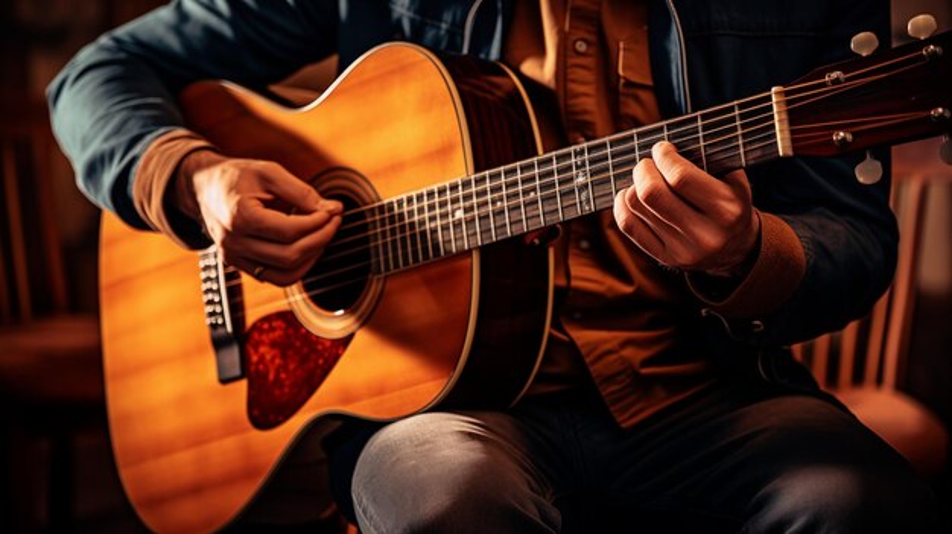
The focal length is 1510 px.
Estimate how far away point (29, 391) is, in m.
2.043
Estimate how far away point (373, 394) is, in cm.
150.6
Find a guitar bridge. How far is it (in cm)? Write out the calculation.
Location: (222, 314)
Edge pixels: (212, 247), (231, 381)
Size in pixels = √((231 - 212)² + (381 - 247)²) = 135 px
Physical size ≈ 14.9 cm
Distance = focal length × physical size / size in pixels = 1510 × 14.9 / 135 = 166.7 cm
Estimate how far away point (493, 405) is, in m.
1.474
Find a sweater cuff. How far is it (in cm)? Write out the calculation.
Location: (160, 183)
Edge pixels: (163, 134), (175, 242)
Size in pixels = √((175 - 163)² + (242 - 134)²) = 109 px
Physical size ≈ 11.7 cm
Distance = focal length × physical size / size in pixels = 1510 × 11.7 / 109 = 162.1 cm
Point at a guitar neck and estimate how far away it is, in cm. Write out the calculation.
Location: (558, 184)
Edge pixels: (370, 242), (780, 114)
Size in pixels = √((780 - 370)² + (242 - 114)²) = 430 px
Physical size ≈ 39.4 cm
Distance = focal length × physical size / size in pixels = 1510 × 39.4 / 430 = 138.4 cm
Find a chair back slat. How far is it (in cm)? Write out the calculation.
Location: (904, 280)
Edge pixels: (890, 388), (916, 180)
Size in pixels = √((916 - 890)² + (388 - 180)²) = 210 px
Physical size ≈ 29.8 cm
Distance = focal length × physical size / size in pixels = 1510 × 29.8 / 210 = 214.3 cm
